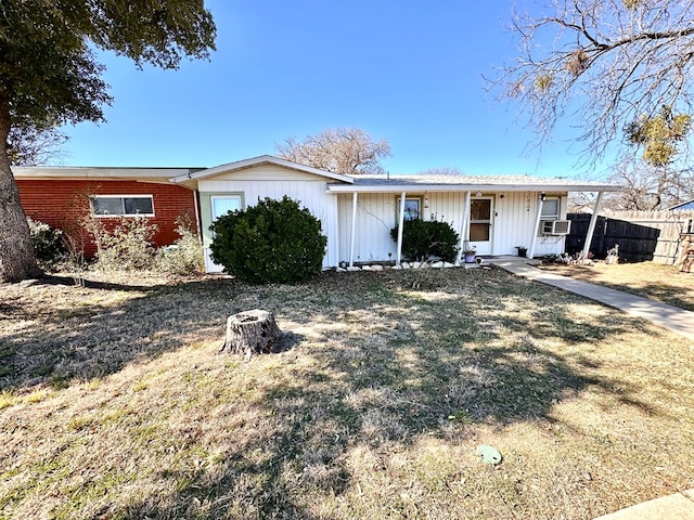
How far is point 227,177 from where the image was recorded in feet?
24.7

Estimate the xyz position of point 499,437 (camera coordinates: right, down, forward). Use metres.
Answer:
(1.08, 1.25, 2.19)

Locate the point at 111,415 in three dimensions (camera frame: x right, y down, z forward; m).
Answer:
(-1.86, 1.23, 2.45)

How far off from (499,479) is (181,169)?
11137mm

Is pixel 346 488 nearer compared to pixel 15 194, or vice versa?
pixel 346 488

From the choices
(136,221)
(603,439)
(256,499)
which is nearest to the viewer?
(256,499)

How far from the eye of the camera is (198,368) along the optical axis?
3.17m

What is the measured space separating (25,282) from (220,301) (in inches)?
169

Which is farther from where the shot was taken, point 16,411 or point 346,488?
point 16,411

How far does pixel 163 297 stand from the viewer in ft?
19.6

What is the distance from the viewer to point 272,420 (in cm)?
238

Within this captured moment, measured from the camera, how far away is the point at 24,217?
21.5 feet

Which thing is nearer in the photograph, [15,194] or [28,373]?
[28,373]

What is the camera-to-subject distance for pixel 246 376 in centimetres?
304

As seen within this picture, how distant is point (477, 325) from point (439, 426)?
2383 millimetres

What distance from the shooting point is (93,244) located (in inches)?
403

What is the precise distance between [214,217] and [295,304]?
3.73 metres

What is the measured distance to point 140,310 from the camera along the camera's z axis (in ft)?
16.9

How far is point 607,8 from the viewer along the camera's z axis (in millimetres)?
4105

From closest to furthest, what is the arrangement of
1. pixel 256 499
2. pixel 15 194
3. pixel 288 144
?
pixel 256 499 → pixel 15 194 → pixel 288 144

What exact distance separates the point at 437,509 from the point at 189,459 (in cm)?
154

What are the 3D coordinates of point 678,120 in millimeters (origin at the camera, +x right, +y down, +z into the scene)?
(4036, -1698, 3770)

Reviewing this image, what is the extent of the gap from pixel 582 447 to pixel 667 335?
316 centimetres
